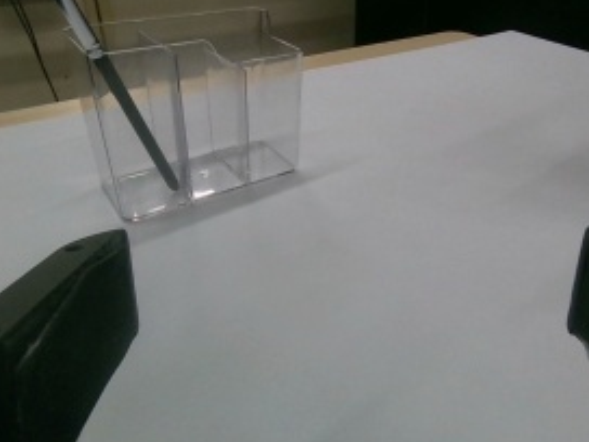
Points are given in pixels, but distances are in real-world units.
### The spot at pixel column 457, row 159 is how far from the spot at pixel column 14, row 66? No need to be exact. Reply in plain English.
Just about 135 centimetres.

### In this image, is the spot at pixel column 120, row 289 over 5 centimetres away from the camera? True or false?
true

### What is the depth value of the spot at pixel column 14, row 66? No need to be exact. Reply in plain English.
Estimated at 129 centimetres.

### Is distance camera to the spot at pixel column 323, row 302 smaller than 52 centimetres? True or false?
true

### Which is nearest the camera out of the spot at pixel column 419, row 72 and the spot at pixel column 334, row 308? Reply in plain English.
The spot at pixel column 334, row 308.

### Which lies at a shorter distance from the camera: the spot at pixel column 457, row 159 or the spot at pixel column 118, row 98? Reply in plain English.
Looks like the spot at pixel column 118, row 98.

